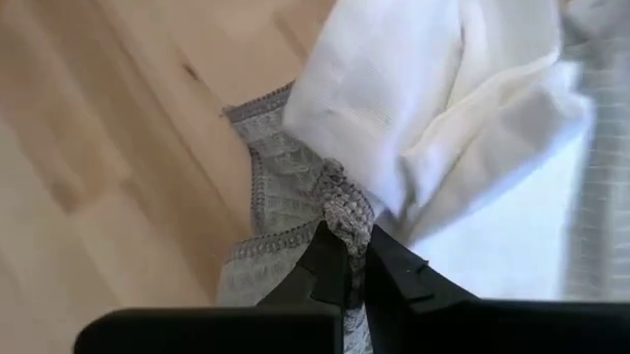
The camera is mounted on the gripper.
Prompt: Tell me which of the spot at pixel (426,178) and the spot at pixel (248,115) is more distant from the lens. Return JSON.
Response: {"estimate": "spot at pixel (248,115)"}

Prompt: Estimate the distance between the camera and the spot at pixel (547,107). Measure in centimeters. Return JSON.
Response: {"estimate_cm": 15.1}

Prompt: So how far away from us is the spot at pixel (9,305) in this picture in centimeters? Return JSON.
Response: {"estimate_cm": 18.9}

Prompt: Tell me how far into the scene the spot at pixel (503,29) sits, measured from the camera. Measure in centimeters. Return JSON.
Response: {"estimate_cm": 16.8}

Prompt: Give me the range from the camera to the spot at pixel (16,185). Measure in centimeters. Return JSON.
Response: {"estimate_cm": 19.1}

